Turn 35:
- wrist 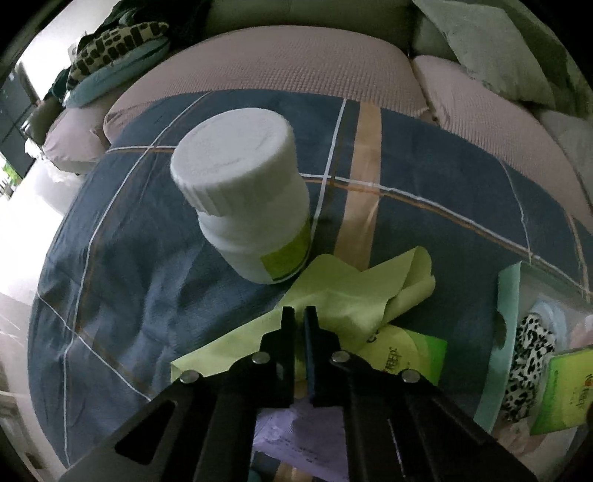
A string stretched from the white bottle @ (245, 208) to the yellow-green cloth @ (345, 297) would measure 81 millimeters.
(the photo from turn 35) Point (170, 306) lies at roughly 148 millimeters from the camera.
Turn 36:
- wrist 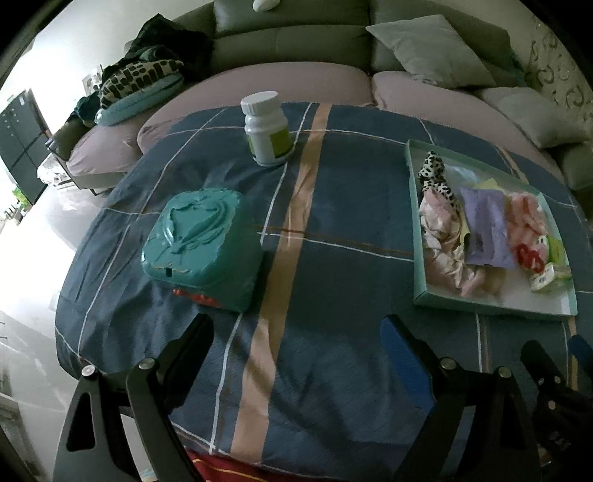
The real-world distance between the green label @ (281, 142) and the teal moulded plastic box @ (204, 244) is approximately 202 millimeters.
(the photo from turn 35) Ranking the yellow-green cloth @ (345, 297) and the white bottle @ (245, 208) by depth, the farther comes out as the yellow-green cloth.
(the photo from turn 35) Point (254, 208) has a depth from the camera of 86 millimeters.
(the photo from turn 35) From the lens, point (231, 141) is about 79 millimeters away.
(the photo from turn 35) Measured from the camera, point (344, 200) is 173 millimeters away.
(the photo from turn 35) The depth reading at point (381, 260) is 154 millimeters.
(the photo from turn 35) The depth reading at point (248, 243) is 104 millimeters.
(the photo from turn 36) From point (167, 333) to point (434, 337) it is 248 millimeters.
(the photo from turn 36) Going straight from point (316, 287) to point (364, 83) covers 748 millimeters.
